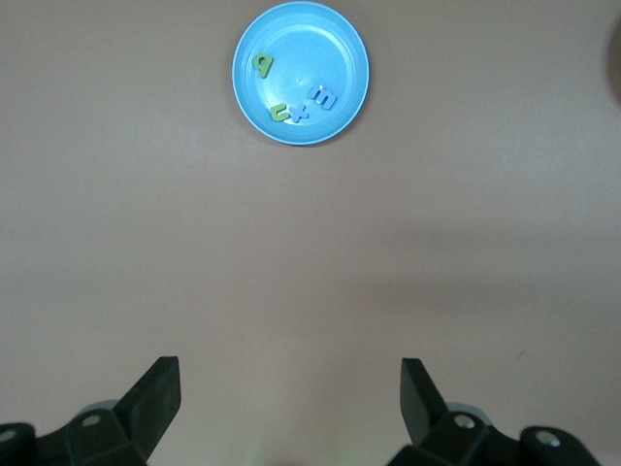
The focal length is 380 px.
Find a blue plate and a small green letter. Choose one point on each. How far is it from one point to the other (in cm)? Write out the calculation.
Blue plate: at (301, 62), depth ≈ 56.3 cm
Small green letter: at (264, 62), depth ≈ 56.1 cm
Gap across the image ≈ 5.5 cm
Depth gap = 56.3 - 56.1 = 0.2 cm
Total distance = √(gap across the image² + depth gap²) = √(5.5² + 0.2²) = 5.5 cm
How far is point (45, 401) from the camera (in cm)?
66.2
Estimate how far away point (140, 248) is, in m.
0.62
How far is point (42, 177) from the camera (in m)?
0.60
